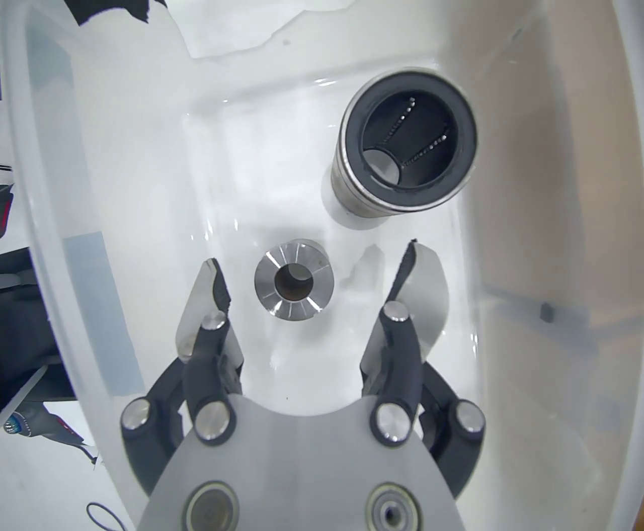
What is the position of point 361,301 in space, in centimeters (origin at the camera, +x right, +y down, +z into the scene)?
(3.4, 3.2, 16.4)

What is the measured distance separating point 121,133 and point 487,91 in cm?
22.0

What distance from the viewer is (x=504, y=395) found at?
14.3 centimetres

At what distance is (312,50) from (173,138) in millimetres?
103

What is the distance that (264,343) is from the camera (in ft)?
0.563

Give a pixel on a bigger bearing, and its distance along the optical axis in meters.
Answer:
[403,151], 0.129 meters

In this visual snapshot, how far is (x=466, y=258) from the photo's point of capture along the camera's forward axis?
15.4 cm

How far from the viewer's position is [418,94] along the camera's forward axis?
0.084 meters

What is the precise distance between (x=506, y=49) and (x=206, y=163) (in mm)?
172

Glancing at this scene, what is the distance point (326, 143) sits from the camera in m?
0.153

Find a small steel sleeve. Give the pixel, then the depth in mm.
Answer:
[294,286], 116 mm

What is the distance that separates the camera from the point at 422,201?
8.7 cm

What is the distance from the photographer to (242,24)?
0.126 metres

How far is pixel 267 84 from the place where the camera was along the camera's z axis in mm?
146

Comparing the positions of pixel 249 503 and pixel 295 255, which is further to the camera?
pixel 295 255

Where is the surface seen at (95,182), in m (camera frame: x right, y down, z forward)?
(-0.150, -0.050, 0.161)

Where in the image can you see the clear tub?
[75,212]

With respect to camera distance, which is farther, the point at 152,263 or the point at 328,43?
the point at 152,263

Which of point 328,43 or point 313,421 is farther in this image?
point 328,43

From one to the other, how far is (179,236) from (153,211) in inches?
0.97
